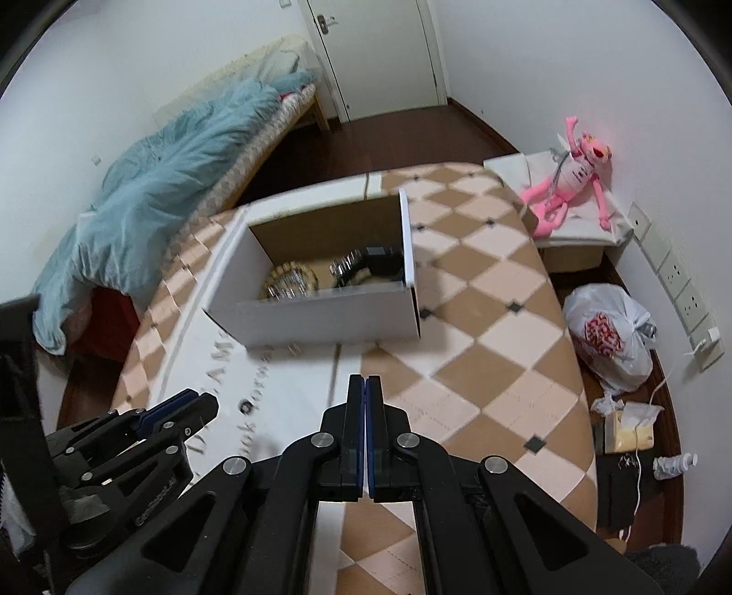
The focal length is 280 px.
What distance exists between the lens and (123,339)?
1.812ft

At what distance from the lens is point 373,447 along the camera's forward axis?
0.256ft

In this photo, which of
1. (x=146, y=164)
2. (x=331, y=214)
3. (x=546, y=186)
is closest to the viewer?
(x=331, y=214)

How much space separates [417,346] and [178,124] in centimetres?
213.0

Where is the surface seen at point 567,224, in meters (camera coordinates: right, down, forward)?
(0.541, -0.231, 0.580)

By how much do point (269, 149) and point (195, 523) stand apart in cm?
125.3

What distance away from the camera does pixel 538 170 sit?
27.99 inches

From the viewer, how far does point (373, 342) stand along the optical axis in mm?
245

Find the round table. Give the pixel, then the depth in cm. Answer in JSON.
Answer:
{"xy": [481, 321], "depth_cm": 23.0}

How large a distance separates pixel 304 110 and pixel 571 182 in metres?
1.58

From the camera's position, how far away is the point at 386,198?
0.26 meters

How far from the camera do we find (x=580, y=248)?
0.57 meters

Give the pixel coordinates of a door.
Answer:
[375,51]

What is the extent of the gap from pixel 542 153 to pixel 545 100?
241 mm

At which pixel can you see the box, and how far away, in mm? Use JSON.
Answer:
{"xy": [320, 316], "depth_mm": 217}

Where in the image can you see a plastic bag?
[609,334]

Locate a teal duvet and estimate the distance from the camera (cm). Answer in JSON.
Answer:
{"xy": [151, 202], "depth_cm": 43.1}

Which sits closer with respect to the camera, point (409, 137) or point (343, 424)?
point (343, 424)

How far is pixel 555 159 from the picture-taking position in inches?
26.70

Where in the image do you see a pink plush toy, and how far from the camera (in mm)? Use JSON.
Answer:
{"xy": [572, 179], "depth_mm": 561}

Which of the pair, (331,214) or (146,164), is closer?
(331,214)

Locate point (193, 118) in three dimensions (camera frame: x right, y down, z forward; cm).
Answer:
(-113.5, -128.6, 129.5)

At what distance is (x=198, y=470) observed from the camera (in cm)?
20.5
